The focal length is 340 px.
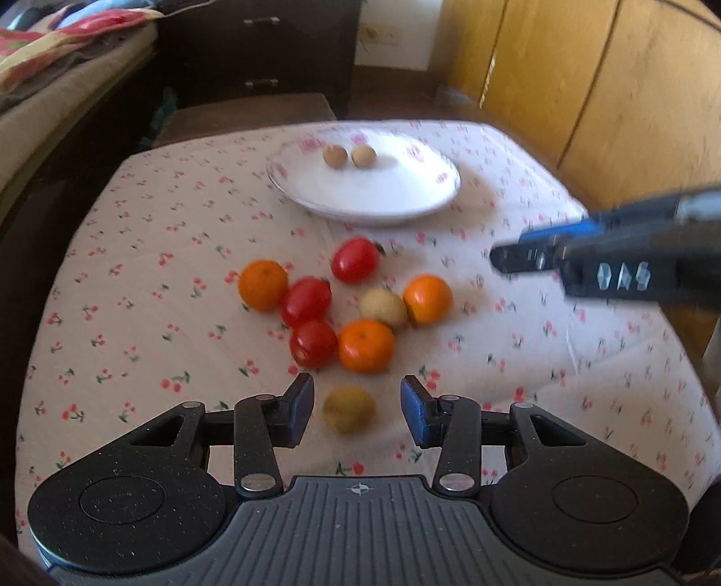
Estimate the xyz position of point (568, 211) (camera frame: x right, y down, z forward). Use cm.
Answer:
(25.6, -11.5, 34.6)

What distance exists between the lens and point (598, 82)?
1.718 ft

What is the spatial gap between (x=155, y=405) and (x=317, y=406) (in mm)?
100

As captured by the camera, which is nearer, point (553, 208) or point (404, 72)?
point (553, 208)

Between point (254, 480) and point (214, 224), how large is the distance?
0.26 metres

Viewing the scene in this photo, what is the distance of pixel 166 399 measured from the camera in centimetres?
17.3

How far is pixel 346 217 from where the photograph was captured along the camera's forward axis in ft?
0.83

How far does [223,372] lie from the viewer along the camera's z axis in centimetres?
19.1

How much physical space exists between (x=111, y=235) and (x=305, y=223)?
0.625 feet

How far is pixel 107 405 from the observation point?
160 mm

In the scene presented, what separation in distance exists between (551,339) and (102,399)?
0.32 meters

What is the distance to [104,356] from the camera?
17.9cm

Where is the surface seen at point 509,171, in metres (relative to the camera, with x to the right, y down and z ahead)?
(0.199, -0.179, 0.392)

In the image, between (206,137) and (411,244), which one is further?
(206,137)

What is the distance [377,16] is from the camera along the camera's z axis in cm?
98.3

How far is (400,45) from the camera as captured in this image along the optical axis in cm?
111.3

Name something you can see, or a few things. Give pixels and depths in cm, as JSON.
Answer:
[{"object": "brown longan", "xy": [348, 408], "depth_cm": 17.3}]

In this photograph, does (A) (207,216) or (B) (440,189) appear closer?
(A) (207,216)
